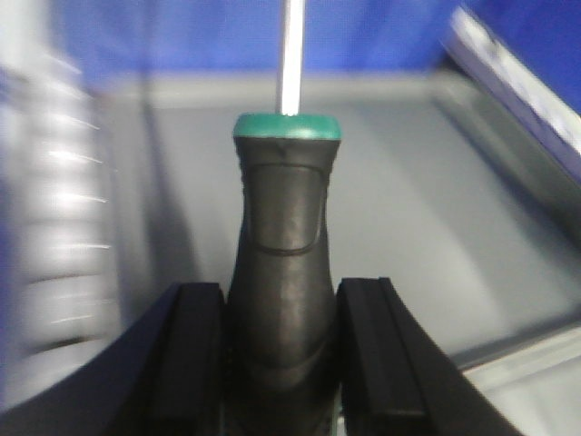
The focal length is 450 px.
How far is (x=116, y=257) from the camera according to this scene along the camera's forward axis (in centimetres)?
24.9

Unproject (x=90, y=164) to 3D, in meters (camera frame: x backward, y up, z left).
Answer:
(-0.286, 0.022, 0.121)

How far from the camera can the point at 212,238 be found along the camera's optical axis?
271mm

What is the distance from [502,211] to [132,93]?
293mm

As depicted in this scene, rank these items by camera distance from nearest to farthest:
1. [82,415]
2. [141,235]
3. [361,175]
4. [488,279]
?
[82,415] < [141,235] < [488,279] < [361,175]

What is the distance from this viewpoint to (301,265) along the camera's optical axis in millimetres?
95

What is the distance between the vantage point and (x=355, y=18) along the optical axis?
367mm

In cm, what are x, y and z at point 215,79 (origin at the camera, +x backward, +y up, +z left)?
(-35.9, 9.6, 5.2)

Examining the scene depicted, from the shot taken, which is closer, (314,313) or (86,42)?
(314,313)

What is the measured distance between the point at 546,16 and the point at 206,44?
0.394m

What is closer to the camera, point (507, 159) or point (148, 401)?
point (148, 401)

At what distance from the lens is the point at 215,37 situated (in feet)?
1.110

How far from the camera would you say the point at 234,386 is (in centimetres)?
9.9

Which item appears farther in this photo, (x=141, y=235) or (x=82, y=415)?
(x=141, y=235)

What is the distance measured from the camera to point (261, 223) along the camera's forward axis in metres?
0.094

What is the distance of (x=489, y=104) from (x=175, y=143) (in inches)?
11.47

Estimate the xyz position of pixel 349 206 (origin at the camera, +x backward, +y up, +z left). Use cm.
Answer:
(-31.3, -0.5, -4.8)

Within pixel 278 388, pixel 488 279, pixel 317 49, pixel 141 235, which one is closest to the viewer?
pixel 278 388

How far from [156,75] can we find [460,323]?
274 millimetres

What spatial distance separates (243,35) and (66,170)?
0.535 feet

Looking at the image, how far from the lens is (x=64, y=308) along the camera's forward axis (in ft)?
0.738

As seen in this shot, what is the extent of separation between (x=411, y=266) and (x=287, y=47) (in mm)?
212

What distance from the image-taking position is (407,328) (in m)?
0.089
